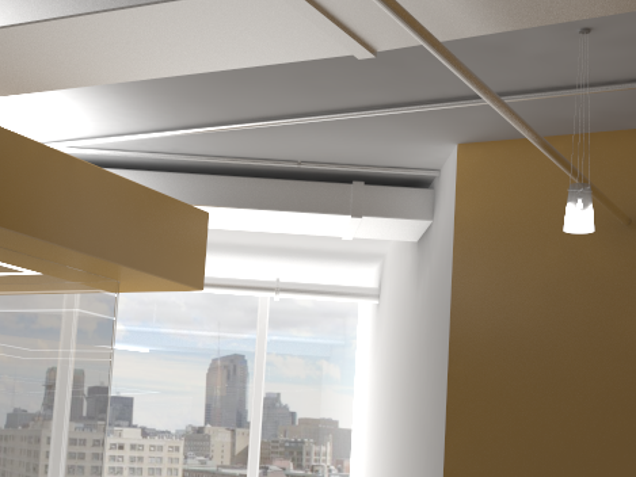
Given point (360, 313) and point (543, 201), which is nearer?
point (543, 201)

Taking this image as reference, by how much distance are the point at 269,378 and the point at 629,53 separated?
10591 mm

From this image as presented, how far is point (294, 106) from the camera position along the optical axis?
916 cm

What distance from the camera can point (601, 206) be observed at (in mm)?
9312

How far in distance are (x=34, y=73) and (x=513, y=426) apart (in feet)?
14.8

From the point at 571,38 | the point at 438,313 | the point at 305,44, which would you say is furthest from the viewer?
the point at 438,313

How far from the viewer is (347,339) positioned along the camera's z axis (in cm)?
1770

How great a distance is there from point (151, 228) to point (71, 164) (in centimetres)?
112

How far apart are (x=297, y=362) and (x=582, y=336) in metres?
8.79

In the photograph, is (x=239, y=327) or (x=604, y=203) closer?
(x=604, y=203)

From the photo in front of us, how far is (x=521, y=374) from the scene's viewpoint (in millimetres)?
9315

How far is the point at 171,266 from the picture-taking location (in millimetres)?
10008

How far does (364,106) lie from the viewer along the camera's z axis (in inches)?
358

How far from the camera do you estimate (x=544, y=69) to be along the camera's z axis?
26.7 feet

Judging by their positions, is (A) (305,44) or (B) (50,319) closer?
(A) (305,44)

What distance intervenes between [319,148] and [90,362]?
264cm

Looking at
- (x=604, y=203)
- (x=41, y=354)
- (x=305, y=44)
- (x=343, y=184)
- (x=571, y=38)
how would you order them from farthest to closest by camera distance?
(x=343, y=184), (x=41, y=354), (x=604, y=203), (x=571, y=38), (x=305, y=44)

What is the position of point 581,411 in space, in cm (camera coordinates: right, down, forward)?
(194, 129, 906)

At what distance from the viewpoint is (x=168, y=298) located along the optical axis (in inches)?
695

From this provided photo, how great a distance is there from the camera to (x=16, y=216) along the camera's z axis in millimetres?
8291

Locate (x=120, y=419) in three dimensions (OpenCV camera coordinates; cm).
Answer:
(-288, 264, 1727)

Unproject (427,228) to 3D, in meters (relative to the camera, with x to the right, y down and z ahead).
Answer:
(1.01, -0.09, 11.30)

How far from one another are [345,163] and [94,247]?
2.64m
